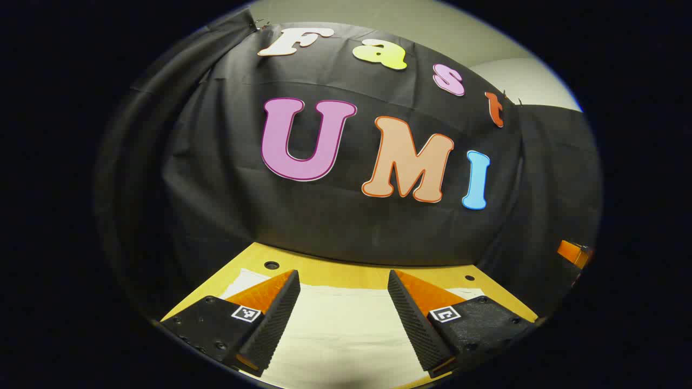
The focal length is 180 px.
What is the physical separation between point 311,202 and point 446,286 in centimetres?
63.5

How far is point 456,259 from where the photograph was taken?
656 millimetres

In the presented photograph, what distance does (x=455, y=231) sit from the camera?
0.629 meters

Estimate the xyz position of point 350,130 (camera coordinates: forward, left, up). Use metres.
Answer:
(0.515, -0.016, 0.245)

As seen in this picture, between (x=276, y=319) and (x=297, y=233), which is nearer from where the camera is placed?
(x=276, y=319)

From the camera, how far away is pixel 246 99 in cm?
44.6

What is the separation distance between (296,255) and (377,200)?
411 millimetres

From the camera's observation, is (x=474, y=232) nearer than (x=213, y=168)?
No

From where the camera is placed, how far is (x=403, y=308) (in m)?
0.096

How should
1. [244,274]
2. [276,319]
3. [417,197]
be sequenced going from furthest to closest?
1. [417,197]
2. [244,274]
3. [276,319]

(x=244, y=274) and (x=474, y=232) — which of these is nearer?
(x=244, y=274)

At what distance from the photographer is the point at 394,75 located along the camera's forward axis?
1.486 ft

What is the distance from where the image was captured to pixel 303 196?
0.582 metres

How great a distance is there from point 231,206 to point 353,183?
0.454m

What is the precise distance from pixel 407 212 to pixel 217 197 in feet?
2.320

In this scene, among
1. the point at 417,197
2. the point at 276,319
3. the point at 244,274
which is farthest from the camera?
the point at 417,197

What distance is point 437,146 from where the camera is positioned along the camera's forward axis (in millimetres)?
531

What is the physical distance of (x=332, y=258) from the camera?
26.47 inches

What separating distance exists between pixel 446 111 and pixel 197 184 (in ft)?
3.163

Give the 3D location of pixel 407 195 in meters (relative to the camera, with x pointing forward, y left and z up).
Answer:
(0.590, -0.221, 0.011)

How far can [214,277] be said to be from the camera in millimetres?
369

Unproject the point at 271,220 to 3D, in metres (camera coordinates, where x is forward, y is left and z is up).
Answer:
(0.598, 0.275, -0.094)

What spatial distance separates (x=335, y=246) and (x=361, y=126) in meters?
0.500
